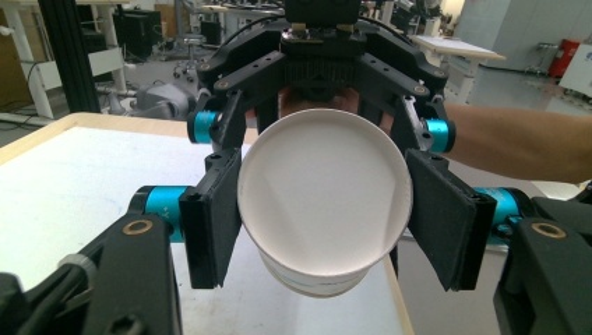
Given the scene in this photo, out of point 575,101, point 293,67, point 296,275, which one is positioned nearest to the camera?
point 296,275

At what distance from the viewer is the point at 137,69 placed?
10.555 ft

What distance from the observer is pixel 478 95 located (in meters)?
3.816

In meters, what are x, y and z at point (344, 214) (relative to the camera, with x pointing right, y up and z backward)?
(0.013, -0.013, -0.083)

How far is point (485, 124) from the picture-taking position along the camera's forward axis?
279 mm

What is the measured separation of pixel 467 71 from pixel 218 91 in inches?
138.29

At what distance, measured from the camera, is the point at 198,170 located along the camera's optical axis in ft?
1.471

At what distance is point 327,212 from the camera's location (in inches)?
3.27

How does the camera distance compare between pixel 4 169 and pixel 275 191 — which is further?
pixel 4 169

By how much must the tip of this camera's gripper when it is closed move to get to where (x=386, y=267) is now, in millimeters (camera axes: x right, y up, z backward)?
(86, -99, -207)

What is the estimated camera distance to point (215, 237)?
0.076 meters

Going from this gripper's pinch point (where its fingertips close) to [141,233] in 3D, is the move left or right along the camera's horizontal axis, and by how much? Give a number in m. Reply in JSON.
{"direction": "left", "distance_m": 0.043}

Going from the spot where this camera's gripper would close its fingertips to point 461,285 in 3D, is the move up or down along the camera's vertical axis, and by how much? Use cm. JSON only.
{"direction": "down", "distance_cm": 2.0}

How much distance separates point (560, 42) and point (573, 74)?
100.2 cm

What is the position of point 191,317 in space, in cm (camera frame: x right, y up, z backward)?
(-8.6, -12.4, -24.9)

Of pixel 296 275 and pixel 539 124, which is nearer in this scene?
pixel 296 275

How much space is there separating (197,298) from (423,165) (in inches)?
9.80

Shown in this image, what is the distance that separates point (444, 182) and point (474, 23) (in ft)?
19.638

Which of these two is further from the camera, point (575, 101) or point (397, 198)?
point (575, 101)

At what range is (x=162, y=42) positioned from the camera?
367.5cm

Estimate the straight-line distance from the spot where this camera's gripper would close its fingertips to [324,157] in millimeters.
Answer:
27

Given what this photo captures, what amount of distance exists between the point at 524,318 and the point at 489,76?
6158 mm

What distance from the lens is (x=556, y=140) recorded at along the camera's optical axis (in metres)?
0.278

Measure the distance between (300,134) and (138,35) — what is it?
3990 mm

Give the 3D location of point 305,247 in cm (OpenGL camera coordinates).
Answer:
(0.2, -2.1, -8.0)

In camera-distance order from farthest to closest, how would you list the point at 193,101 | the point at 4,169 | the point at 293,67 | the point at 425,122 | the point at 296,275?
the point at 193,101 > the point at 4,169 > the point at 293,67 > the point at 425,122 > the point at 296,275

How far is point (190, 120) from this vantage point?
13.7cm
